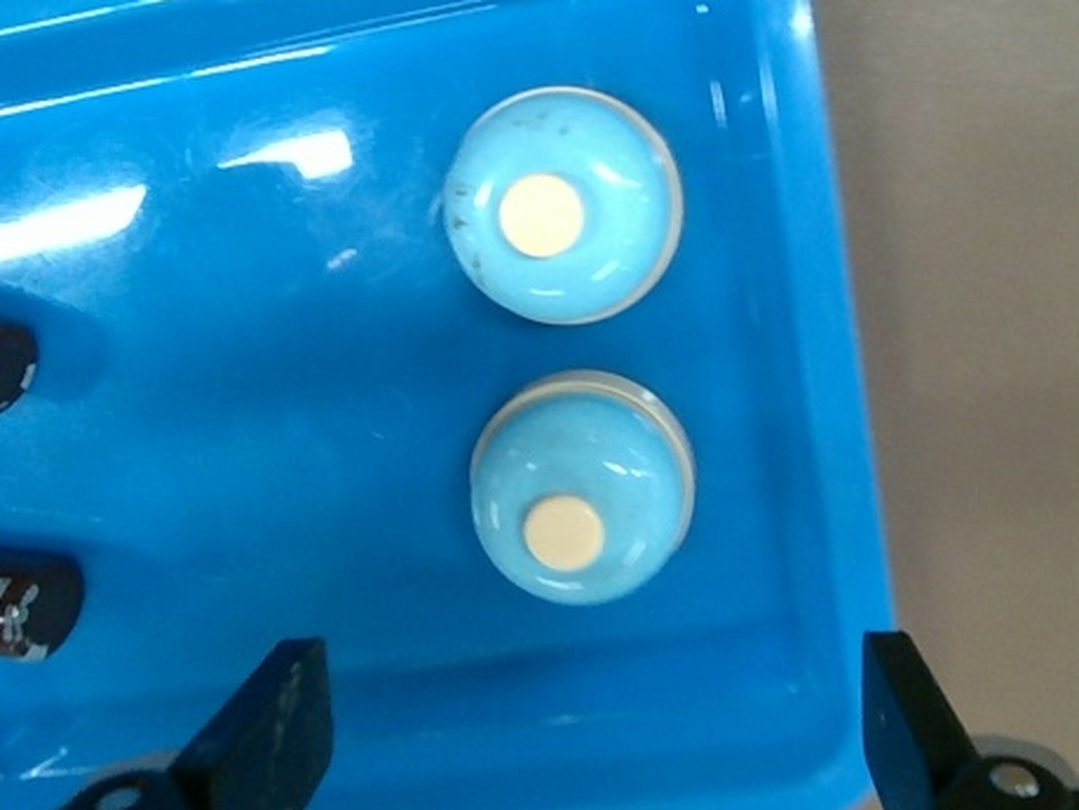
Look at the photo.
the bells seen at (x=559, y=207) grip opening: 6.1 cm
